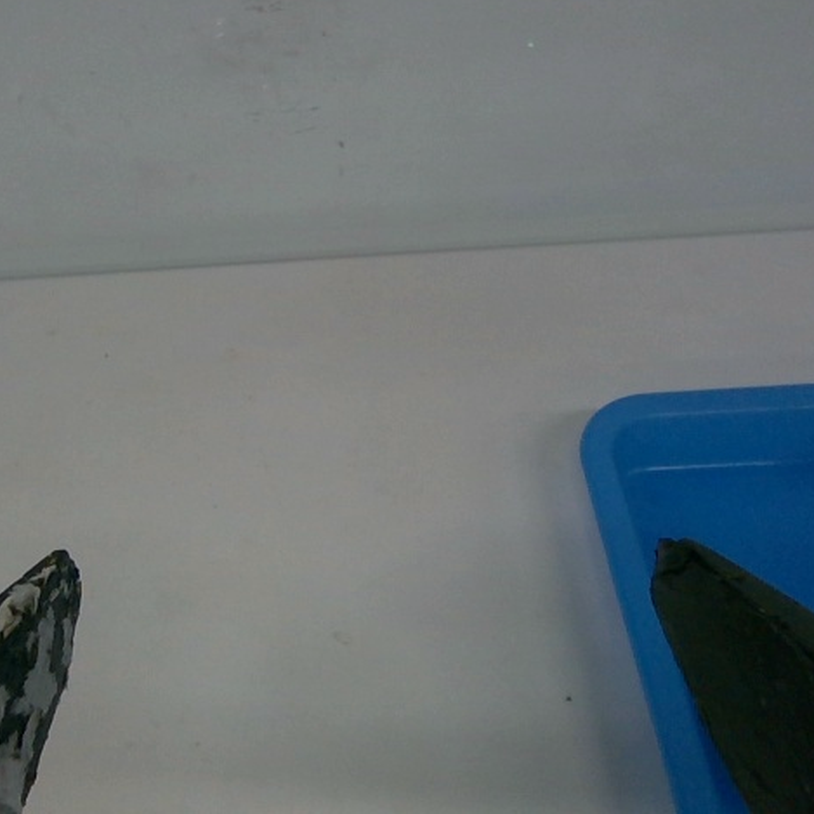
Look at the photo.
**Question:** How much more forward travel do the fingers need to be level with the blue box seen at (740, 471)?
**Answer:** about 184 millimetres

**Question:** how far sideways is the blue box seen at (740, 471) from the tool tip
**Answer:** right 188 millimetres

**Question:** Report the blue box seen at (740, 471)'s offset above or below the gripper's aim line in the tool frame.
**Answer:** down 112 millimetres

